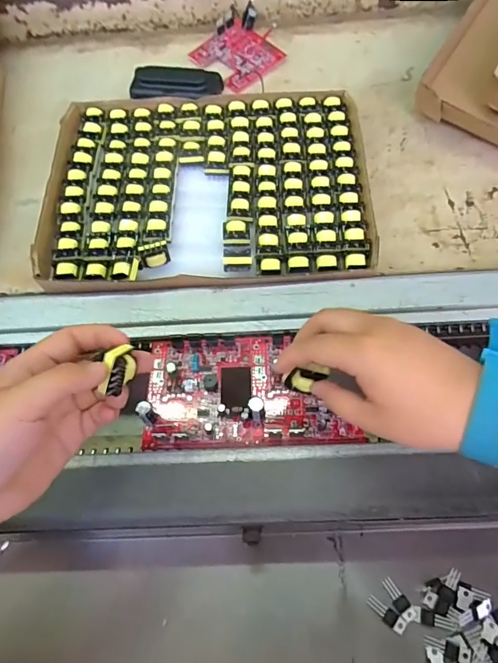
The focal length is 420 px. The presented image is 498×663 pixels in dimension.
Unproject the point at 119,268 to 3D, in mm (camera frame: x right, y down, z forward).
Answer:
(-112, -54, 368)

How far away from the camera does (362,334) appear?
240 mm

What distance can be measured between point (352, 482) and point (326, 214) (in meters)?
0.237

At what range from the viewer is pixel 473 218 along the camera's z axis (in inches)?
16.51

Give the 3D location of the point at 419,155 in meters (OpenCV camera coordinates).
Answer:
(0.182, -0.188, 0.453)

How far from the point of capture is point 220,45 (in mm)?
524

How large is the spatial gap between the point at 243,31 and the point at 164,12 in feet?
0.354

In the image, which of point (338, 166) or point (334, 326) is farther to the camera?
point (338, 166)

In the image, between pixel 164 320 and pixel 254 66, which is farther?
pixel 254 66

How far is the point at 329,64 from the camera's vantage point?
516 mm

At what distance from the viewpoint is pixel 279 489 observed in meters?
0.292

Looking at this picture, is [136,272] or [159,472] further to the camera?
[136,272]

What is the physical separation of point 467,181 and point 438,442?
1.078 ft

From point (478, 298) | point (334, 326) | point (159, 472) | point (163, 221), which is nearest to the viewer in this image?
point (334, 326)

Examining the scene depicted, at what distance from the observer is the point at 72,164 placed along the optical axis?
0.427m

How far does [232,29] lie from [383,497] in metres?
0.555

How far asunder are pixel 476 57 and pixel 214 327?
403 millimetres

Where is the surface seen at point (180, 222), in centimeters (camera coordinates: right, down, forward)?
(-6.6, -10.4, 40.6)

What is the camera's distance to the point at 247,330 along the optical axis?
360 millimetres

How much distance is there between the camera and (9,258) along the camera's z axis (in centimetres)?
42.5

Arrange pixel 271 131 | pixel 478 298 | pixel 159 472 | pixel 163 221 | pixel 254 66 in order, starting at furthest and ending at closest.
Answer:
pixel 254 66 → pixel 271 131 → pixel 163 221 → pixel 478 298 → pixel 159 472

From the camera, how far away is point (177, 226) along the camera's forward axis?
1.329ft

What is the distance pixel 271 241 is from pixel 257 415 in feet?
0.524
